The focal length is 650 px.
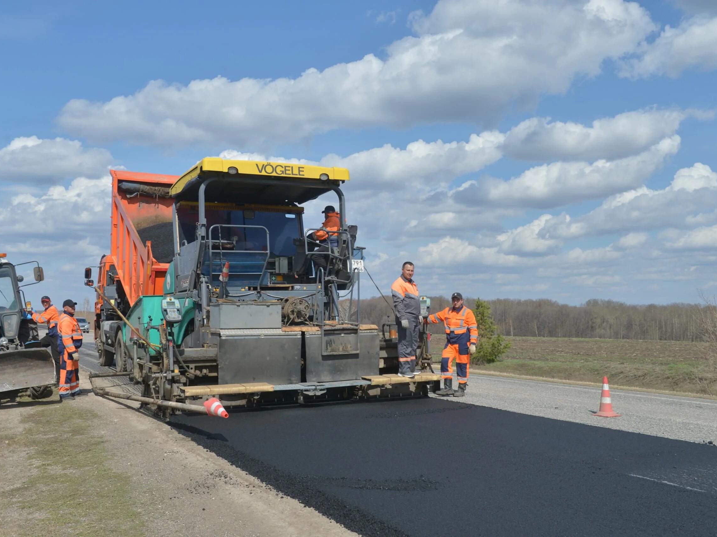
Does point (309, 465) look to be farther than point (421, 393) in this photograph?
No

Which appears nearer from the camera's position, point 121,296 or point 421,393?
point 421,393

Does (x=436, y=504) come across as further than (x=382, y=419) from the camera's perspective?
No

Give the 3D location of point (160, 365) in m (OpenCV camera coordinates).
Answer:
(-2.24, 1.10, 7.40)

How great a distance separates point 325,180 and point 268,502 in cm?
464

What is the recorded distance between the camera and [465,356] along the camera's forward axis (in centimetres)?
873

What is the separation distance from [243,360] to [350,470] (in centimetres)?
242

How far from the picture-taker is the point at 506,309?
7239 cm

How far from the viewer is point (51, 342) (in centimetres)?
1009

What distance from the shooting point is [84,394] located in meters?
10.0

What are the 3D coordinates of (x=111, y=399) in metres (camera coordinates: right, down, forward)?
(-3.56, 1.89, 9.38)

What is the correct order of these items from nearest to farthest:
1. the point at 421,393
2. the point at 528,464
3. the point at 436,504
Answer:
the point at 436,504 < the point at 528,464 < the point at 421,393

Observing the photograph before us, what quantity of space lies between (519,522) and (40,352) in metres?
7.50

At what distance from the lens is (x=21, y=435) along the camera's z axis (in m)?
6.81

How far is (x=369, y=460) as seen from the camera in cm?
518

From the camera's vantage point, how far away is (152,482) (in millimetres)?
4727

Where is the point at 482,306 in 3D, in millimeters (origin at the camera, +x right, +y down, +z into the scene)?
(5100, 1567, 26932)

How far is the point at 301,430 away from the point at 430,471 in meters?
1.81

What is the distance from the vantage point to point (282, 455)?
540 cm

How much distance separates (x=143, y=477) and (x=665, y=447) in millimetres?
4363

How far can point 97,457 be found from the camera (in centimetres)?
561

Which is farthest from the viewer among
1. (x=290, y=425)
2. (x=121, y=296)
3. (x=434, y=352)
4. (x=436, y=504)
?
(x=434, y=352)

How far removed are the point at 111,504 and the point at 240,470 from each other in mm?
1071
